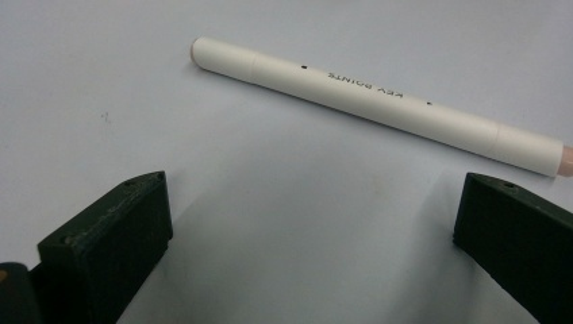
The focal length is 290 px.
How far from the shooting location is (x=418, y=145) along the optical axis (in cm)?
11.4

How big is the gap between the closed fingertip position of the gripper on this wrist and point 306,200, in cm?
1.1

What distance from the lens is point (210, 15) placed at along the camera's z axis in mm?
146

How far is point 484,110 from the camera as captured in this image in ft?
0.396

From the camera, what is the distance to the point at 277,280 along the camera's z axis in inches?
3.66

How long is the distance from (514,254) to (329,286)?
0.163 feet

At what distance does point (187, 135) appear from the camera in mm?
116

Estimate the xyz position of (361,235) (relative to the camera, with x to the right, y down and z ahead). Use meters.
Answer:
(0.025, 0.025, 0.099)

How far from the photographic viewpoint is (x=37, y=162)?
11.1 centimetres

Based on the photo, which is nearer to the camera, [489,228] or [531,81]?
[489,228]

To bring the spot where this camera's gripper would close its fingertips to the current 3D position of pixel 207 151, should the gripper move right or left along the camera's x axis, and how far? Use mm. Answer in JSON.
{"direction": "left", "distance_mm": 40}

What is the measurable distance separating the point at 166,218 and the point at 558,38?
188 millimetres

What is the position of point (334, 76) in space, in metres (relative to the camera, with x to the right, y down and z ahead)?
(0.018, -0.033, 0.114)

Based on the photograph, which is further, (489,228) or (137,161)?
(137,161)

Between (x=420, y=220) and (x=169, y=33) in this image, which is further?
(x=169, y=33)

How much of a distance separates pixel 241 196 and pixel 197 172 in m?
0.019

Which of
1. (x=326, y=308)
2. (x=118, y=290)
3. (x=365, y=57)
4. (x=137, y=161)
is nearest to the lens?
(x=118, y=290)

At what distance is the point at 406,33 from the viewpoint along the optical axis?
0.462ft

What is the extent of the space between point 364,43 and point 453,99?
47mm

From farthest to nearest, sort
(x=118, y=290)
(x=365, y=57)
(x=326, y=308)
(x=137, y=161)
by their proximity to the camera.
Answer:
(x=365, y=57) → (x=137, y=161) → (x=326, y=308) → (x=118, y=290)

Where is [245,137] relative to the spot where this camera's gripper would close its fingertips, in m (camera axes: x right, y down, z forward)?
(-0.026, -0.017, 0.002)

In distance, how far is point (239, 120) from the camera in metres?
0.119

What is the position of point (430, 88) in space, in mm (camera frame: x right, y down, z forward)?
(62, -32, 126)

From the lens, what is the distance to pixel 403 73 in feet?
0.424

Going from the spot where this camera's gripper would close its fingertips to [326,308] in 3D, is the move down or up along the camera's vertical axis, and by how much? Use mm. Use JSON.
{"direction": "down", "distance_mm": 37}

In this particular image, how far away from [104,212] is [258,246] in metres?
0.049

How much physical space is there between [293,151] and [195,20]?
88mm
